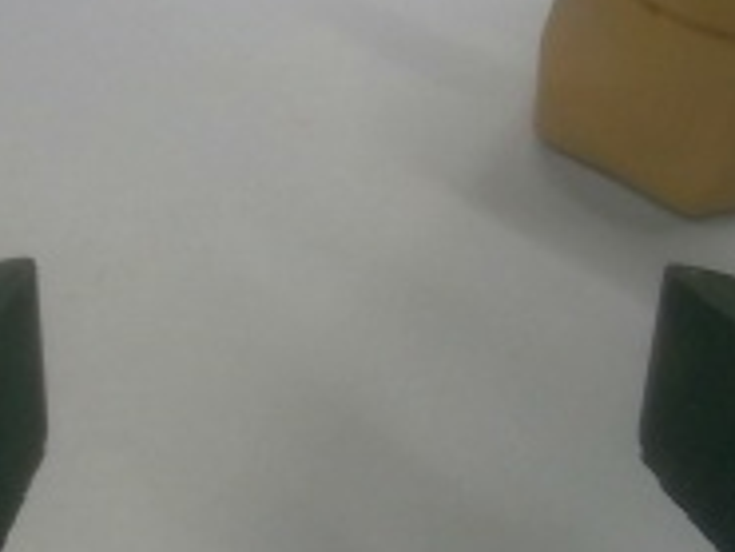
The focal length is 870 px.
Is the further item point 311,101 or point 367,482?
point 311,101

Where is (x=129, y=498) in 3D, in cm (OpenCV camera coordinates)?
(-5.0, 4.7, 17.8)

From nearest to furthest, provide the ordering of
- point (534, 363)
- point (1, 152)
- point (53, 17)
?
point (534, 363) → point (1, 152) → point (53, 17)

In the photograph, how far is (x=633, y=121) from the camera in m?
0.20

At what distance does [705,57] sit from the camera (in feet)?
0.57

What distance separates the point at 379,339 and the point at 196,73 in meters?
0.10

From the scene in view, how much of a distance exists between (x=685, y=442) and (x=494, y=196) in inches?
5.21

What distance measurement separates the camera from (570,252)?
0.21m

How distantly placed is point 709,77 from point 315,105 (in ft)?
0.34

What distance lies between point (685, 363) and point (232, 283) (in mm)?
130

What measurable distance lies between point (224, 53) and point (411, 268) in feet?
0.31

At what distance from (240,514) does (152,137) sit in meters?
0.11

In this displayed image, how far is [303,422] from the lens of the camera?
0.19m

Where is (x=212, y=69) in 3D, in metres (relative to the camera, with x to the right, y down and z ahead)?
(-0.046, -0.061, 0.250)

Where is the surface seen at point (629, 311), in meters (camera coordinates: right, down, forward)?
(0.059, 0.008, 0.205)

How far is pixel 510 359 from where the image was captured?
7.76 inches

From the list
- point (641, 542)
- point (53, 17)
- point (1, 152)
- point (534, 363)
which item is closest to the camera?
point (641, 542)

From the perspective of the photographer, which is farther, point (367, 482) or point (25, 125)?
point (25, 125)

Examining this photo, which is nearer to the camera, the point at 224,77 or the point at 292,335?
the point at 292,335

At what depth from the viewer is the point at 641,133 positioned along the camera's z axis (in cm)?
19.9

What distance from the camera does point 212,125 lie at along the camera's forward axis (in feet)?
0.78

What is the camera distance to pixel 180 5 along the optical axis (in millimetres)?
266

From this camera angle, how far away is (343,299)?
205 mm
